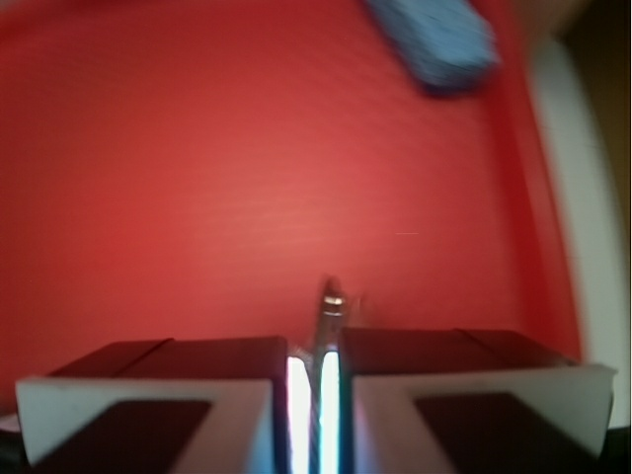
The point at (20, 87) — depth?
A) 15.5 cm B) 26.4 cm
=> A
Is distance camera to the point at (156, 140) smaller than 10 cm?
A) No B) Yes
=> A
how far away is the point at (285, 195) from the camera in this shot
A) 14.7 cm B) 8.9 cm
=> A
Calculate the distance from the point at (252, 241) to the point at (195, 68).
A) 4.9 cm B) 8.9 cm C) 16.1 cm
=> B
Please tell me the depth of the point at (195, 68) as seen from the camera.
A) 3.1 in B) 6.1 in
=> B
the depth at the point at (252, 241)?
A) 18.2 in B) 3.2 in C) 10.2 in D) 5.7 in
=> D
